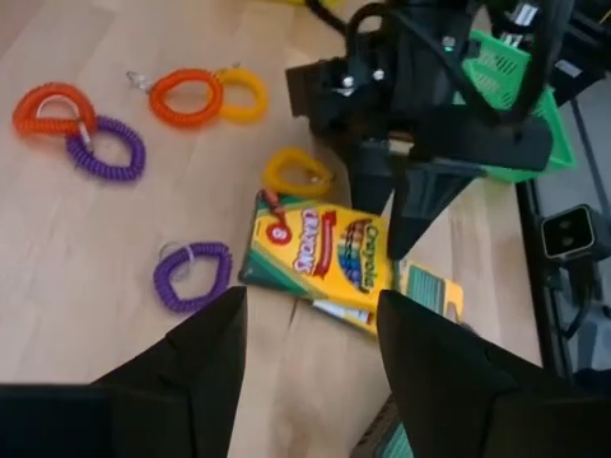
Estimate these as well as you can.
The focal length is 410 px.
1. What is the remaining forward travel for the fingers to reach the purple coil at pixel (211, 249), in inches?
6.1
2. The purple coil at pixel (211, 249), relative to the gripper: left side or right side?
left
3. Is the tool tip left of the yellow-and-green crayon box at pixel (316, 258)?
yep
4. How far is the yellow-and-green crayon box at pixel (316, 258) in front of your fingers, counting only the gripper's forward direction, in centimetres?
16.0
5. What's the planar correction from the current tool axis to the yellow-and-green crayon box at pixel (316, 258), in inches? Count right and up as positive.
(0.8, -2.2)
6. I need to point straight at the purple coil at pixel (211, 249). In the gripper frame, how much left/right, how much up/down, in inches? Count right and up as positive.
(-1.9, -1.9)
